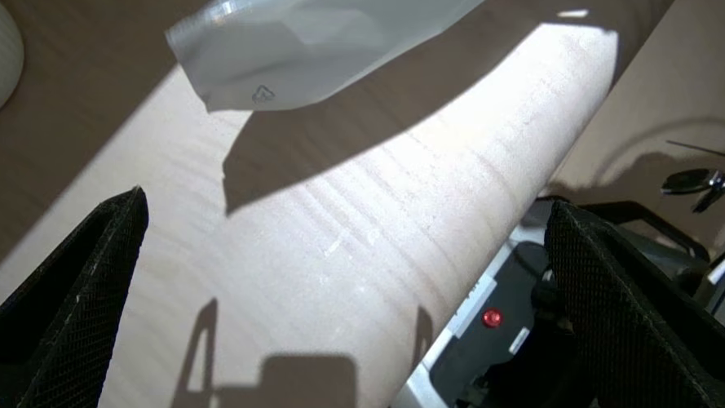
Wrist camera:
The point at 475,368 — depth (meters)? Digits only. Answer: 0.757
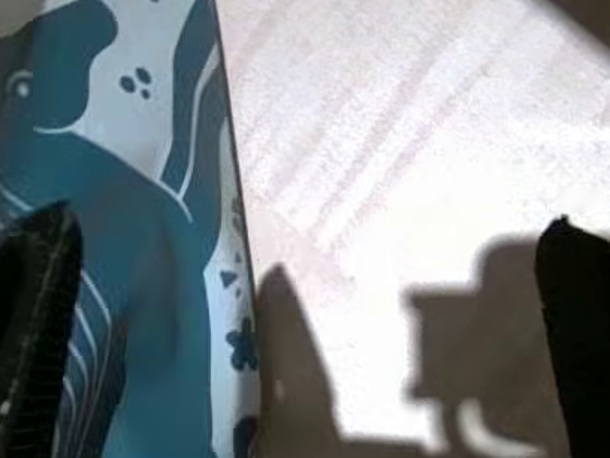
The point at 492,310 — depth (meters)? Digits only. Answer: 0.232
